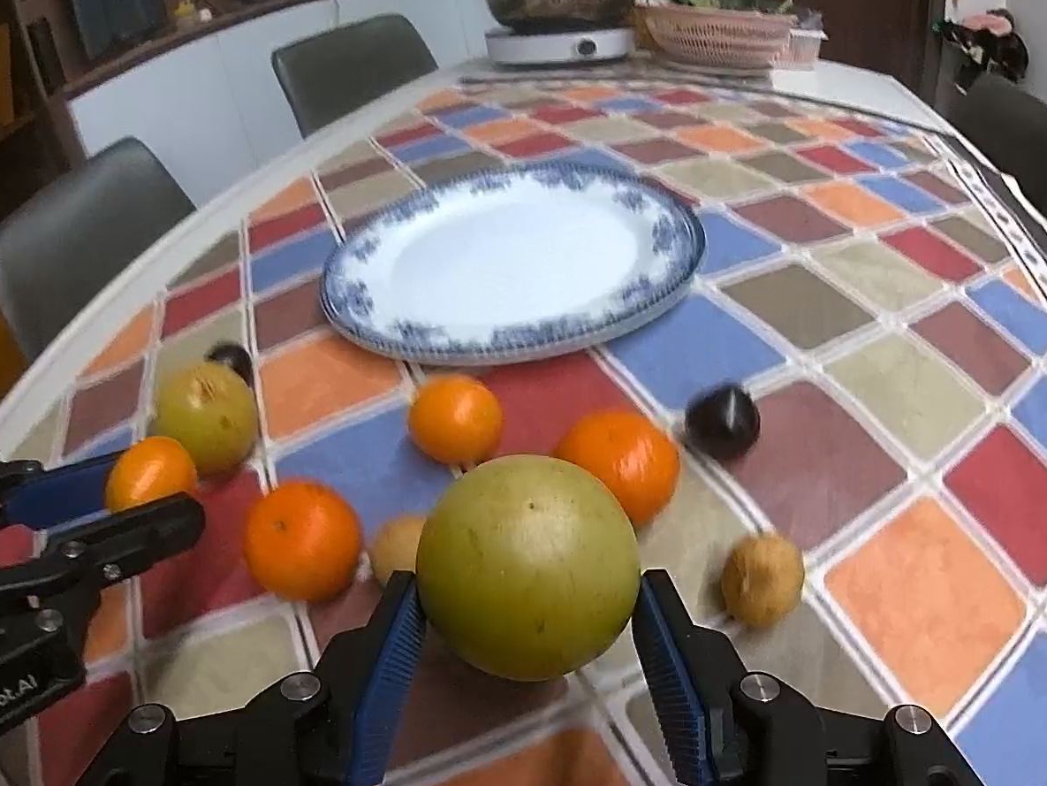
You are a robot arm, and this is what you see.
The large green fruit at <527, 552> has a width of 45 mm.
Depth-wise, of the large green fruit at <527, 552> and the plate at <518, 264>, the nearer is the large green fruit.
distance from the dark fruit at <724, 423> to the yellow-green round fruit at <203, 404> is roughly 197 mm
